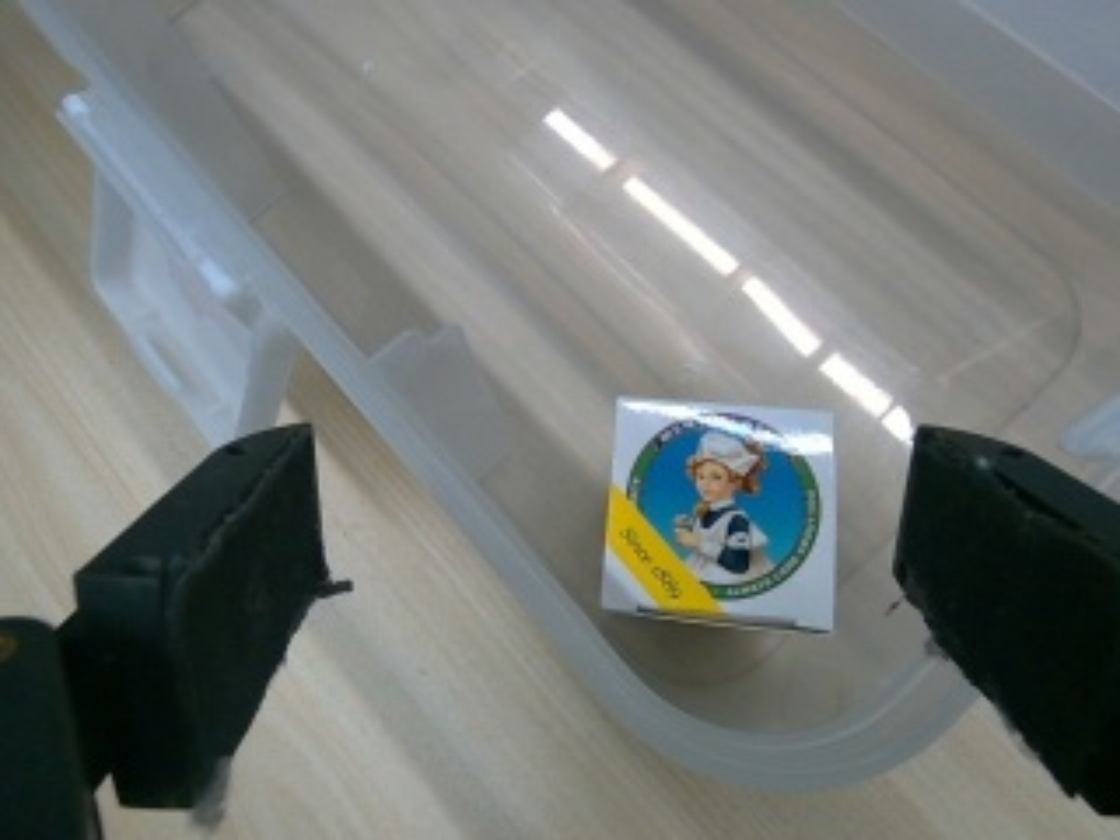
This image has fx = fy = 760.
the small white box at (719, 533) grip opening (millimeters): 44
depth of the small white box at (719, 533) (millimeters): 149
